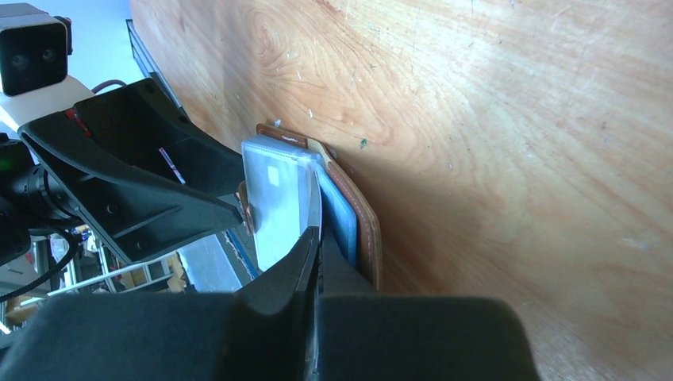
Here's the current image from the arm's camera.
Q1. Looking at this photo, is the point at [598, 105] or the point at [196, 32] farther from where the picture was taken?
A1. point at [196, 32]

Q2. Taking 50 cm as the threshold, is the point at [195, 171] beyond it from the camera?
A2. No.

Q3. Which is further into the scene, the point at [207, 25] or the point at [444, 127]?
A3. point at [207, 25]

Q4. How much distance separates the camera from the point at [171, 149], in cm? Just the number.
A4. 23.9

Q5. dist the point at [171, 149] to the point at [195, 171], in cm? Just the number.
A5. 2.3

